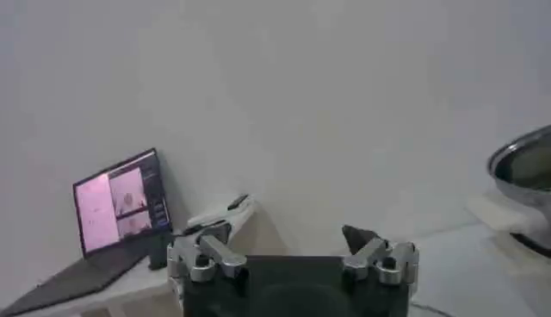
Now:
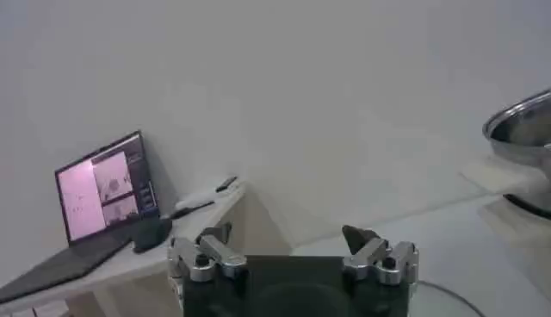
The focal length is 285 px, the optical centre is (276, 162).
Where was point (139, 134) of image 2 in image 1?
[154, 151]
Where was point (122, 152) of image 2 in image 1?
[138, 168]
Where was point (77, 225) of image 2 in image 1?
[92, 237]
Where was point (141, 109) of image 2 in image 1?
[158, 128]
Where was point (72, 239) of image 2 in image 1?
[87, 250]
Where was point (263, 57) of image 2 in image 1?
[275, 82]
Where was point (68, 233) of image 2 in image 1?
[83, 245]
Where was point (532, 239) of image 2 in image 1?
[533, 276]
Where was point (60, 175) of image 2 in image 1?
[78, 188]
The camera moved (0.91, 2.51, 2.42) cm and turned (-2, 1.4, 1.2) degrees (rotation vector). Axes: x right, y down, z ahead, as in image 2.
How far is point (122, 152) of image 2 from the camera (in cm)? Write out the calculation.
Same point in image 1: (138, 168)
Lens distortion: small
Corrected for the turn = (138, 168) rotated by (2, -1.4, -1.2) degrees = (129, 161)
Disparity in y = 161 - 152 = 9 px, too small to triangulate
Depth ≈ 80.6 cm
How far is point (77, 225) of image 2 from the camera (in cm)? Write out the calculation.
Same point in image 1: (92, 237)
Lens distortion: small
Corrected for the turn = (92, 237) rotated by (2, -1.4, -1.2) degrees = (85, 231)
Disparity in x = 85 - 77 = 8 px, too small to triangulate
Depth ≈ 85.5 cm
